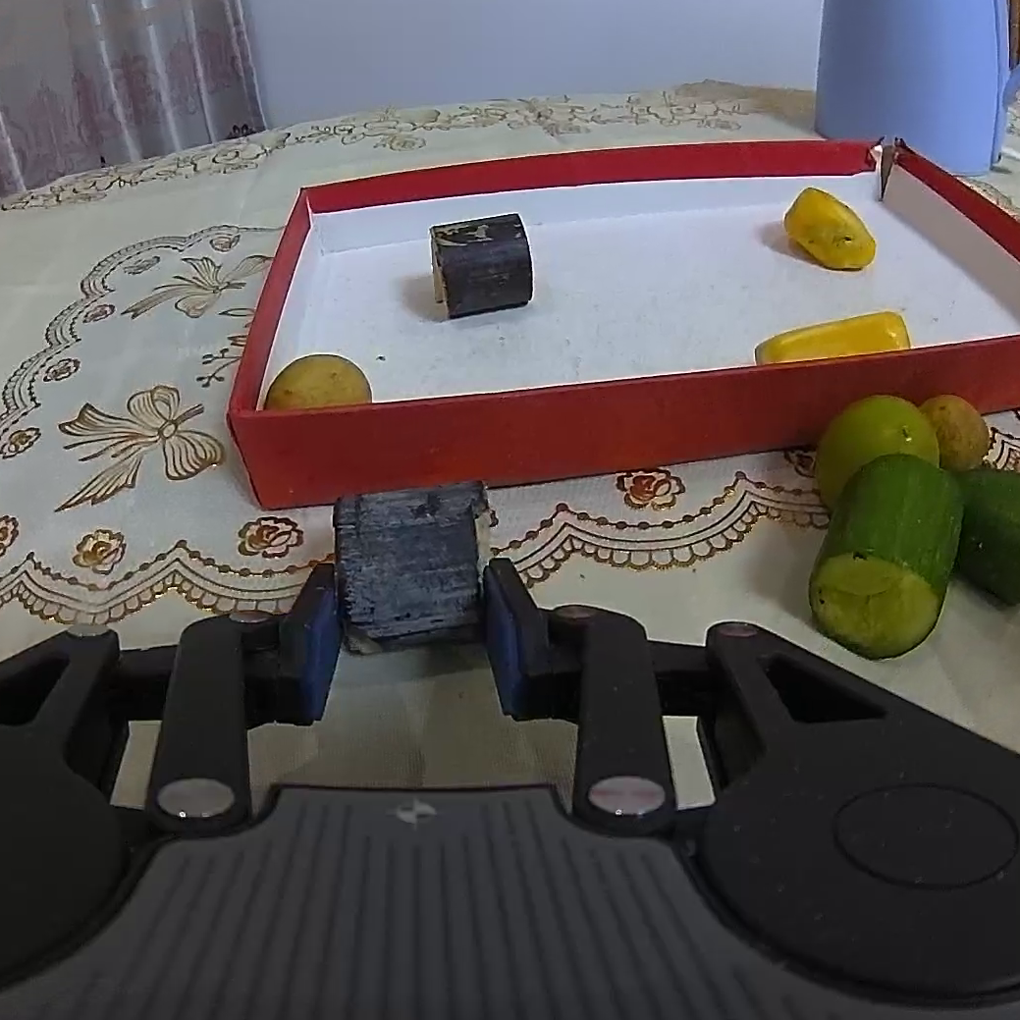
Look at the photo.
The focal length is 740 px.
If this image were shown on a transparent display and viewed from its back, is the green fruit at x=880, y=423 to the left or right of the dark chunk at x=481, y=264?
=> Left.
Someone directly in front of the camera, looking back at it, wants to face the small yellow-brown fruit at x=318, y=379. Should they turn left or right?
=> Right.
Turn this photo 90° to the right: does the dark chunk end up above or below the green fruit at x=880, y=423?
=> Above.
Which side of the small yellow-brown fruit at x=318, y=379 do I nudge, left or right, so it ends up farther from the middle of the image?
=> Right.
